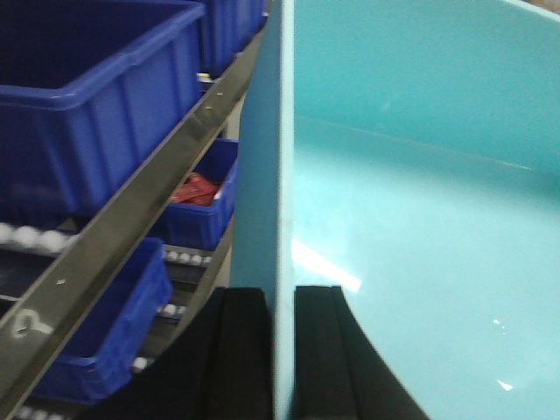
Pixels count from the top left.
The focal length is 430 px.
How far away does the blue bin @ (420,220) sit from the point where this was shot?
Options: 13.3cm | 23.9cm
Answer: 23.9cm
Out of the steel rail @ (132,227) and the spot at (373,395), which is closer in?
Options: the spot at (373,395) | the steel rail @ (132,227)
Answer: the spot at (373,395)
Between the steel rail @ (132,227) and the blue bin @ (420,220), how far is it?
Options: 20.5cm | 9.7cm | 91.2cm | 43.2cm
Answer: 43.2cm
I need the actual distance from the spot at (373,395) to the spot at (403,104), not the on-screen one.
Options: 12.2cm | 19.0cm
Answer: 19.0cm
